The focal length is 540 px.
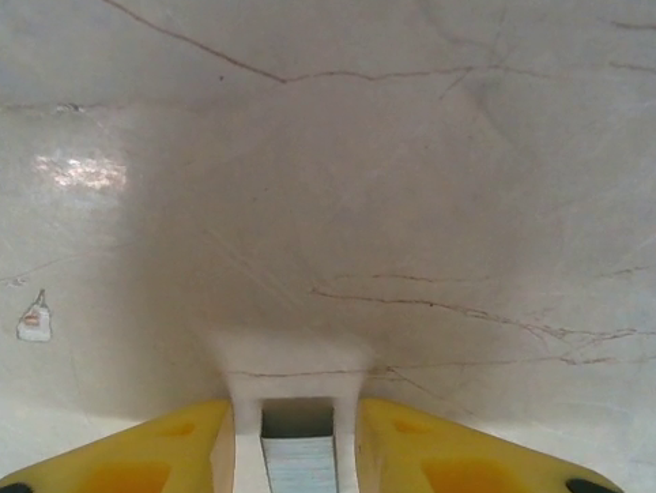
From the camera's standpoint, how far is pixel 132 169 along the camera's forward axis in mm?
66

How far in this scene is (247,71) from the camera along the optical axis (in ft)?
0.20

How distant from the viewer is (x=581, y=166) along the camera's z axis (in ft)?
0.23

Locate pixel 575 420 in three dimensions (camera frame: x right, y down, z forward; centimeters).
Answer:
(4.3, 3.0, 9.7)

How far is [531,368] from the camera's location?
89 mm

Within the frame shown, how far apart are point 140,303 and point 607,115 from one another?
67 mm

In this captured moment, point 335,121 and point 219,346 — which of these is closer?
point 335,121

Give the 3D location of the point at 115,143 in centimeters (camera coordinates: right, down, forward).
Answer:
(-2.7, -1.3, 6.4)

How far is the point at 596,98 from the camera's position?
0.06 metres

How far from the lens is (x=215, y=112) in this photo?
0.206 feet

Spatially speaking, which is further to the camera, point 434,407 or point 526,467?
point 434,407

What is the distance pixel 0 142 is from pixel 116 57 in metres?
0.02

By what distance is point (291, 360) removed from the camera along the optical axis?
0.09 metres

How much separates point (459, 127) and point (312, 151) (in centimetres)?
1.8

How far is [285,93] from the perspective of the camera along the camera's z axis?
6.2 centimetres

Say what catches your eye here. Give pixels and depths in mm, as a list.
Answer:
- staples [301, 477]: 99 mm

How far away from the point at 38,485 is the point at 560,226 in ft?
0.24

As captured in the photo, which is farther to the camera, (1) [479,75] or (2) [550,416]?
(2) [550,416]
